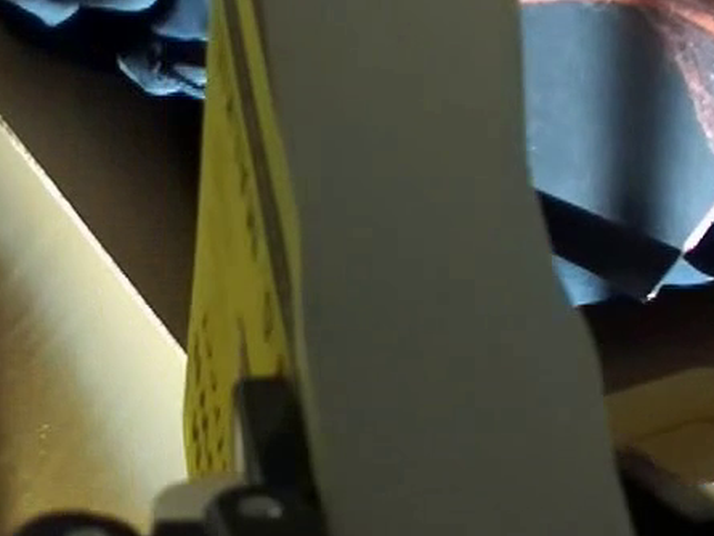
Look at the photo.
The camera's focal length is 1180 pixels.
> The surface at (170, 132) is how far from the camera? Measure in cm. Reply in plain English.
The range from the camera to the surface at (170, 132) is 60.3 centimetres.
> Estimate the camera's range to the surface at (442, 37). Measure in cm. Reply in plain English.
The estimated depth of the surface at (442, 37) from the camera is 16.2 centimetres.
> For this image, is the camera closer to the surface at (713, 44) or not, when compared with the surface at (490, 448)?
no
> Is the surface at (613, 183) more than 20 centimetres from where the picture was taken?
yes
